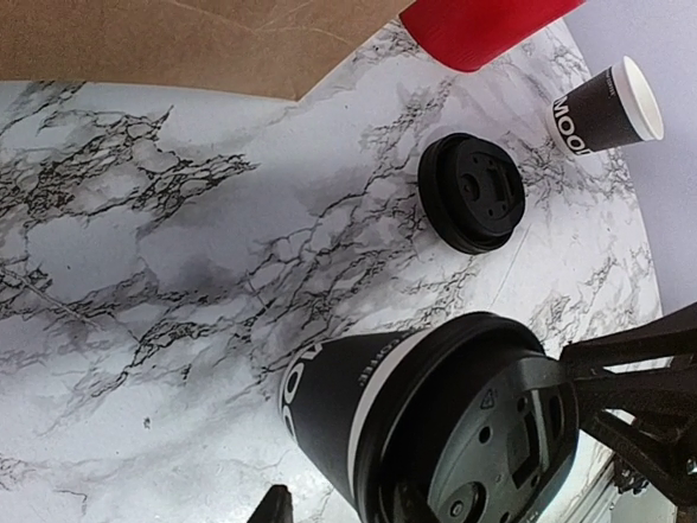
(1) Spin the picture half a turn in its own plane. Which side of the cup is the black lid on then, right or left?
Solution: right
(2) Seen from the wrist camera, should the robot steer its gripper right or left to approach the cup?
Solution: right
